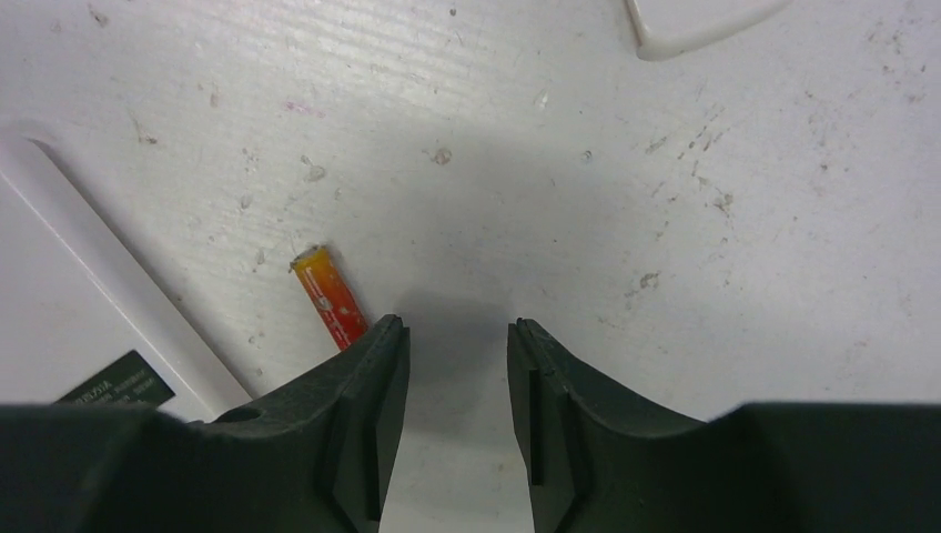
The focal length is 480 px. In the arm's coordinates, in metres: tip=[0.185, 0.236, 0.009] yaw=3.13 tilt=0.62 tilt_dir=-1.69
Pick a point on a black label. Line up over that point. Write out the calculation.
Black label: at (125, 383)
Going straight down, the gripper lands at: (456, 318)
Gap right in the image ≈ -0.092 m
Gap up in the image ≈ -0.009 m
Image right, in the arm's axes = (cos(yaw), sin(yaw)) = (cos(3.13), sin(3.13)) = (-1.000, 0.012)
Image up, in the arm's axes = (-sin(yaw), cos(yaw)) = (-0.012, -1.000)
Move = gap right × image right + gap up × image up = -0.092 × (-1.000, 0.012) + (-0.009) × (-0.012, -1.000) = (0.092, 0.008) m
Target = tip + move = (0.185, 0.236) + (0.092, 0.008) = (0.277, 0.244) m
Length of the move = √(0.092² + 0.008²) = 0.092 m
Lined up to begin with (within 0.02 m)? 0.092 ≥ 0.02, so no
